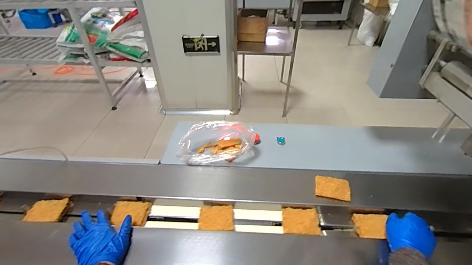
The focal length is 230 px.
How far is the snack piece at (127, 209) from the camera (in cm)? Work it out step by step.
Edges: (111, 212), (149, 214)
Physical span ~ 10.0 cm
Span in the image = sqrt((149 - 111)**2 + (214 - 212)**2) = 38 px
Depth = focal length * physical span / span in the image = 230 * 10.0 / 38 = 60.5 cm
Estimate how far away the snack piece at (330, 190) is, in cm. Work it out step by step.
Edges: (314, 185), (350, 191)
Physical span ~ 10.2 cm
Span in the image = sqrt((350 - 314)**2 + (191 - 185)**2) = 36 px
Depth = focal length * physical span / span in the image = 230 * 10.2 / 36 = 65.2 cm
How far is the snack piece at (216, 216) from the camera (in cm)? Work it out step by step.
Edges: (198, 218), (233, 218)
Physical span ~ 9.4 cm
Span in the image = 233 - 198 = 35 px
Depth = focal length * physical span / span in the image = 230 * 9.4 / 35 = 61.8 cm
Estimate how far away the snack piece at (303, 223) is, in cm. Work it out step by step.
Edges: (281, 221), (318, 221)
Physical span ~ 9.5 cm
Span in the image = 318 - 281 = 37 px
Depth = focal length * physical span / span in the image = 230 * 9.5 / 37 = 59.1 cm
